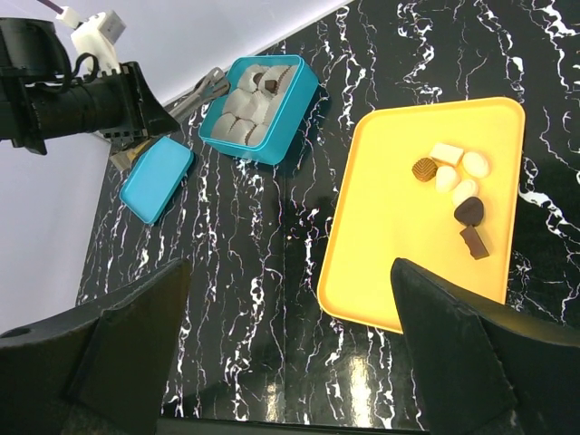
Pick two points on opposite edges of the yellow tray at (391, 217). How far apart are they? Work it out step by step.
Actual size ~ 22.1 cm
Edges: (338, 202), (513, 221)
Apparent size = sqrt((513 - 338)**2 + (221 - 202)**2) = 176 px
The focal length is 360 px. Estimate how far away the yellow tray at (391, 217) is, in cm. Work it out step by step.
Depth = focal length * actual size / apparent size = 360 * 22.1 / 176 = 45.2 cm
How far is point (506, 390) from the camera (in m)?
0.069
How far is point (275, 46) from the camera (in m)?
0.743
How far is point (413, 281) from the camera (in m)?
0.121
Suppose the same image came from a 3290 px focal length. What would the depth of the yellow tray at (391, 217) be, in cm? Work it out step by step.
Depth = focal length * actual size / apparent size = 3290 * 22.1 / 176 = 413.1 cm
